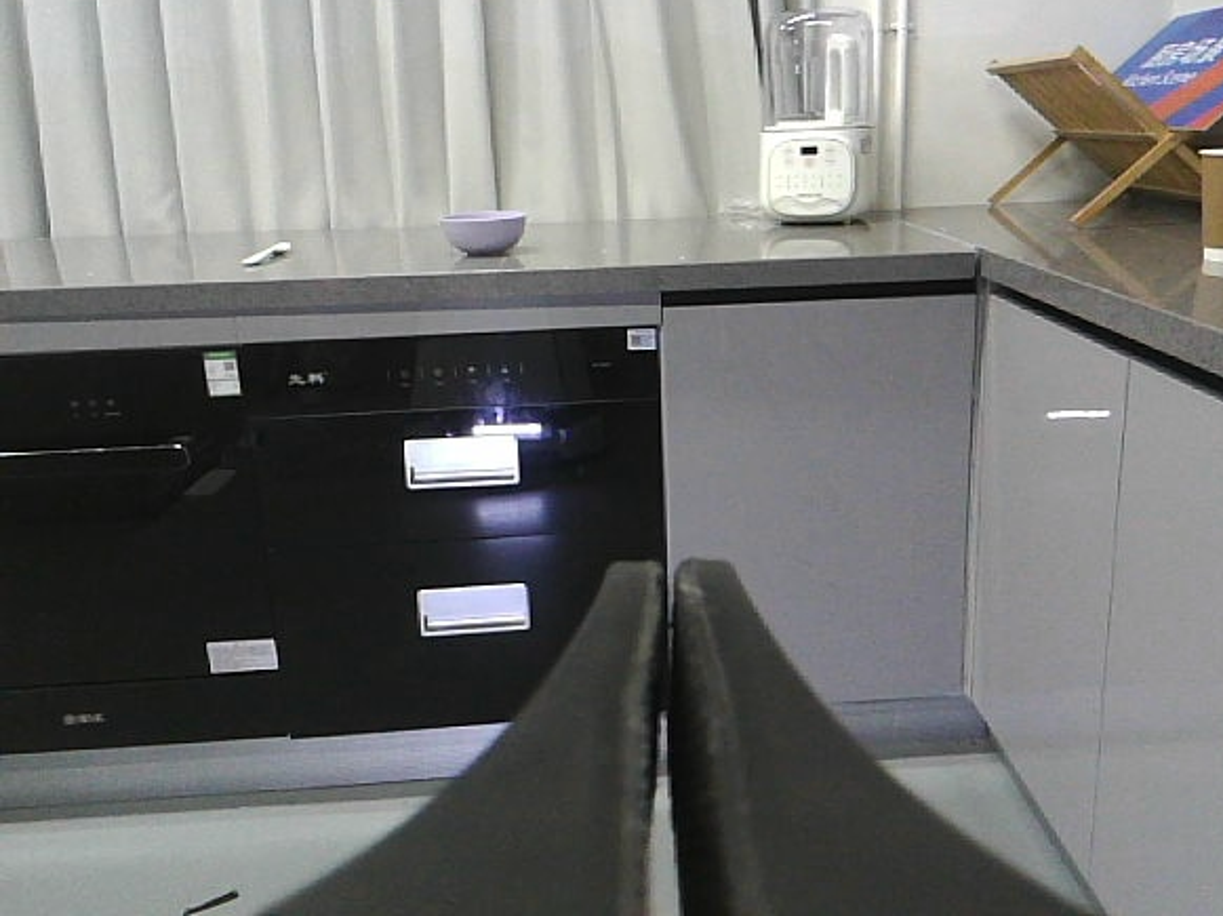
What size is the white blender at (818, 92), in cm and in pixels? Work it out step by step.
Physical size ≈ 36.9 cm
Endpoints: (818, 9), (818, 220)
Size in pixels = 220 - 9 = 211 px
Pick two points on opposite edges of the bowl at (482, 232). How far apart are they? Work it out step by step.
Physical size ≈ 11.1 cm
Endpoints: (445, 232), (520, 232)
Size in pixels = 520 - 445 = 75 px
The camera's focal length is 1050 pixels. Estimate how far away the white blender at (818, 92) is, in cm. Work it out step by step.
Depth = focal length × physical size / size in pixels = 1050 × 36.9 / 211 = 183.6 cm
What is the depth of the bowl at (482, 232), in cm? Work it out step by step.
Depth = focal length × physical size / size in pixels = 1050 × 11.1 / 75 = 155.4 cm
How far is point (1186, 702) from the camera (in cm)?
100.8
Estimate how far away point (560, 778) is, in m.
0.075
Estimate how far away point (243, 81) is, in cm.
199.4
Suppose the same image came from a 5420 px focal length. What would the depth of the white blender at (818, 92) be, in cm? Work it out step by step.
Depth = focal length × physical size / size in pixels = 5420 × 36.9 / 211 = 947.9 cm
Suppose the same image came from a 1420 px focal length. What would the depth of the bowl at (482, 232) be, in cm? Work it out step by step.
Depth = focal length × physical size / size in pixels = 1420 × 11.1 / 75 = 210.2 cm
